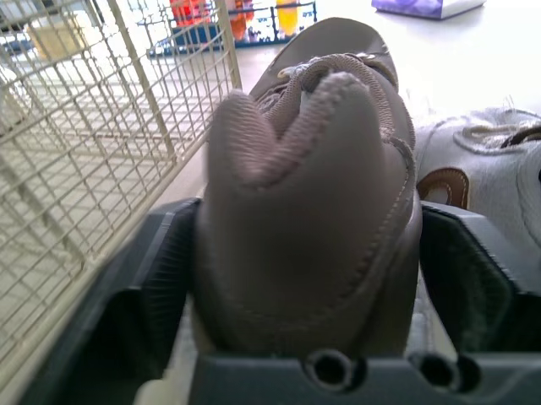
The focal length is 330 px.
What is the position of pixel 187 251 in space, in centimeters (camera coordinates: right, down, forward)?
(-1.9, 1.2, 7.6)

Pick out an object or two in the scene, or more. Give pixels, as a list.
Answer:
- brown shoe (313, 210)

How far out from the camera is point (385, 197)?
68 millimetres

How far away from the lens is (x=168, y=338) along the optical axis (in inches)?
2.58

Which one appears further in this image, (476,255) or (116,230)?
(116,230)

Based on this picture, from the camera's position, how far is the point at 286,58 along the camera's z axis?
0.135 meters

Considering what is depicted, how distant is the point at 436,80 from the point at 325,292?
0.955 feet

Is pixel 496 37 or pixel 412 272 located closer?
pixel 412 272

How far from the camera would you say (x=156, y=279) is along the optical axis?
6.3cm

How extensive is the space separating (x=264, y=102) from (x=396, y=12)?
17.40 inches

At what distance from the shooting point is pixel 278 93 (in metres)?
0.099

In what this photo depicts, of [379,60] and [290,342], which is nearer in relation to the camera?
[290,342]

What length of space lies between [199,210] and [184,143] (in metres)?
0.178

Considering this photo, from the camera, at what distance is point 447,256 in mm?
74

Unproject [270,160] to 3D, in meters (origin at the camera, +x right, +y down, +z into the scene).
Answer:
(0.000, -0.008, 0.064)

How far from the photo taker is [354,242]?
0.064 meters

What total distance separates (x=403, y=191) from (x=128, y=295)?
60mm

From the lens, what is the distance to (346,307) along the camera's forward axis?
0.212 ft
